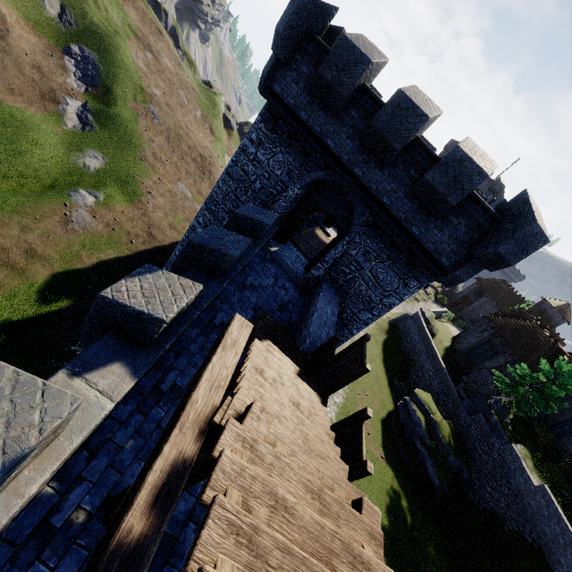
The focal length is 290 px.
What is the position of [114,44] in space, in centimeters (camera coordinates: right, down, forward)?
(-1857, -2623, 3103)

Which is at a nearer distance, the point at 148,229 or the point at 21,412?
the point at 21,412

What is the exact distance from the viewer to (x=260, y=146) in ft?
40.4

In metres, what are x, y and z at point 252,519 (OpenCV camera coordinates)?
(-0.19, 1.32, 1.62)

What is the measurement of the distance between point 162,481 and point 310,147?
1141 centimetres

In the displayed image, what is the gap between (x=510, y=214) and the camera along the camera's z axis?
8.88 m

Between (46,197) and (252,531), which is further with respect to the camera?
(46,197)

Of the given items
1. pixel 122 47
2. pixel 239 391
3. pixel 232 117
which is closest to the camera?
pixel 239 391

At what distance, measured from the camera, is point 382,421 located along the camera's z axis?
87.2 feet

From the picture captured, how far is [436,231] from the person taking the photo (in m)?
9.92

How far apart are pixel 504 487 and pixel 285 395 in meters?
28.3

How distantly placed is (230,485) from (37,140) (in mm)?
30515

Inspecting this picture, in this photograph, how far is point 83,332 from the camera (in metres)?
5.61

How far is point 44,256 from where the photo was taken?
57.4 ft

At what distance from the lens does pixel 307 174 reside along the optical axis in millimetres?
11727

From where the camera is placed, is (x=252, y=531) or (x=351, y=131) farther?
(x=351, y=131)

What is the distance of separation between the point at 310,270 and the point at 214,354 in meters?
10.1

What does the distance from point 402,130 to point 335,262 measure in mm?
5301

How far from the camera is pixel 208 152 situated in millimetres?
35375

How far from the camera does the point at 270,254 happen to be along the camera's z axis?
42.6 ft

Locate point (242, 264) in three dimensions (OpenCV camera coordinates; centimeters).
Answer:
(-140, -68, 921)

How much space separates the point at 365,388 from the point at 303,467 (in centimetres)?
2790

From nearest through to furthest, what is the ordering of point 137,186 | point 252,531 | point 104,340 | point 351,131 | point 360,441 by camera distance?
1. point 252,531
2. point 360,441
3. point 104,340
4. point 351,131
5. point 137,186
